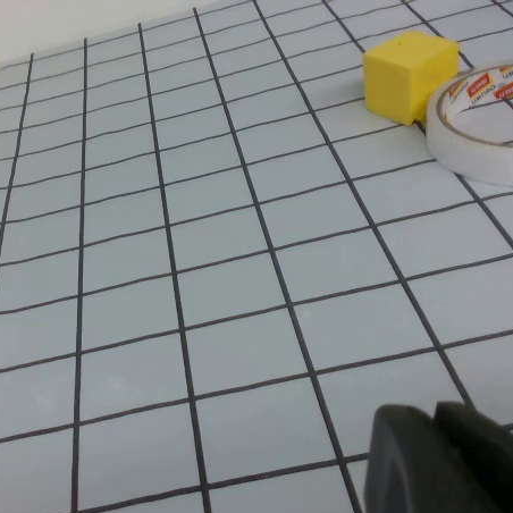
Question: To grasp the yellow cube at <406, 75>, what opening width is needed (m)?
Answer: 0.042 m

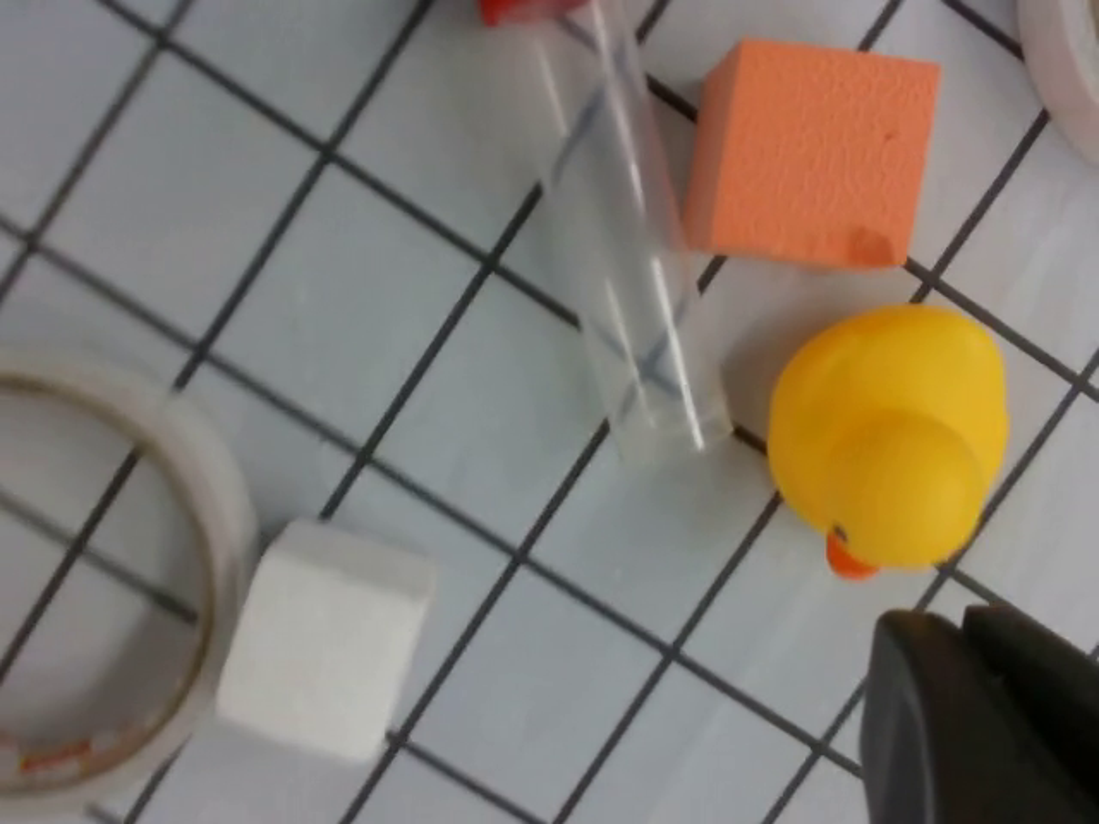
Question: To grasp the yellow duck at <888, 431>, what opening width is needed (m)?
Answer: 0.046 m

